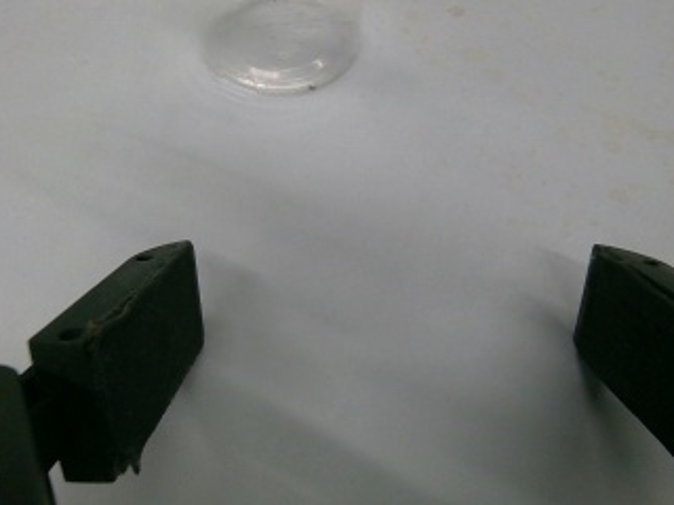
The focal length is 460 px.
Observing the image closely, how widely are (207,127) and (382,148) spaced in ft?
0.16

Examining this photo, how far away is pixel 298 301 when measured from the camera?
104mm

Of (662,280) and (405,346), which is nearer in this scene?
(662,280)

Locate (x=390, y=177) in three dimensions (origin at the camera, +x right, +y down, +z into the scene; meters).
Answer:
(0.014, -0.020, 0.119)

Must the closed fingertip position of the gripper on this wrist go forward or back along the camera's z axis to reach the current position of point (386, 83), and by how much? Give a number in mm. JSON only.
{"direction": "forward", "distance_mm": 23}

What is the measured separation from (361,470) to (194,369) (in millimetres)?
40

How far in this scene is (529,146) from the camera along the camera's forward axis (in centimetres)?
12.4

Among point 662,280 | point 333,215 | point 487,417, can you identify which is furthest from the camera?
point 333,215

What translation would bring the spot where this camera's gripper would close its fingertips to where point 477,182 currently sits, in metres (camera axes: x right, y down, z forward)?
(0.024, -0.025, 0.006)

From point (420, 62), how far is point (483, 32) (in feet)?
0.09

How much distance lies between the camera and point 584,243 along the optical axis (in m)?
0.11

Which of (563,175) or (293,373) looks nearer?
(293,373)

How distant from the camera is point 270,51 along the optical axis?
0.14m

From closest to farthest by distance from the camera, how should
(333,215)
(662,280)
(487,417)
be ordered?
(662,280) < (487,417) < (333,215)

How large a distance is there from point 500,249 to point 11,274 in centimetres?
11.5

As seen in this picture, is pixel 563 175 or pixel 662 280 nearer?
pixel 662 280

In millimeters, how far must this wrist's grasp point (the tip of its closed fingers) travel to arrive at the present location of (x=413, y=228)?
14

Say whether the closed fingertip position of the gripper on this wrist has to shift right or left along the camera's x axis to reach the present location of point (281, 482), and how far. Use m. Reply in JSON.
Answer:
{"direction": "left", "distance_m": 0.023}

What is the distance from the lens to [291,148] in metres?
0.12

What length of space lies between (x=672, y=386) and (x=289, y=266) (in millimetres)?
76

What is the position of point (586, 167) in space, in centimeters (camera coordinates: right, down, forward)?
(6.7, -2.3, 12.1)

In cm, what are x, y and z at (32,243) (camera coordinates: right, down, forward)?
(-7.3, -0.2, 11.2)

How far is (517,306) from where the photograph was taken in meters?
0.10

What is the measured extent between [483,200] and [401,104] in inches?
1.51

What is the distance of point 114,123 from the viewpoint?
0.422ft

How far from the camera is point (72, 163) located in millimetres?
122

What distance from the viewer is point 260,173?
120 mm
